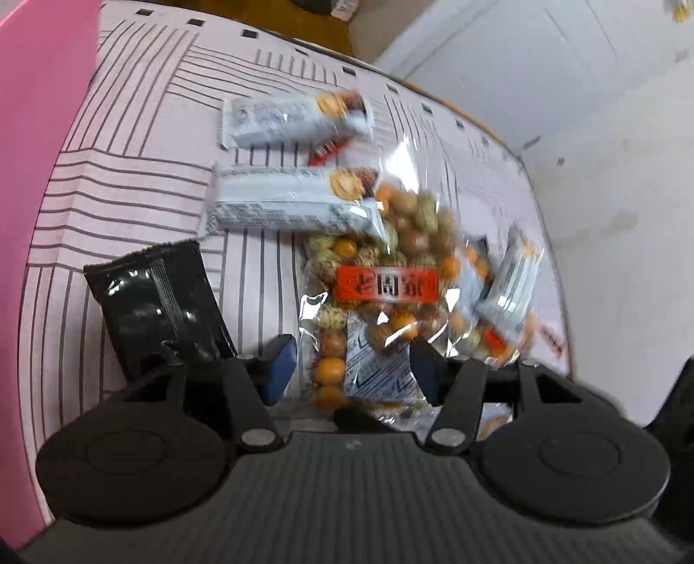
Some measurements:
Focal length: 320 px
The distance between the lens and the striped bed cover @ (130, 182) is 14.3 cm.
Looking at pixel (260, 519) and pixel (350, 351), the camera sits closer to pixel (260, 519).
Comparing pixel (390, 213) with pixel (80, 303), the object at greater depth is pixel (390, 213).
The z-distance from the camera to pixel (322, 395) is 13.7 cm.
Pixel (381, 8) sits 102.1 cm from the camera.
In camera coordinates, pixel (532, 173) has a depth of 149.6 cm.
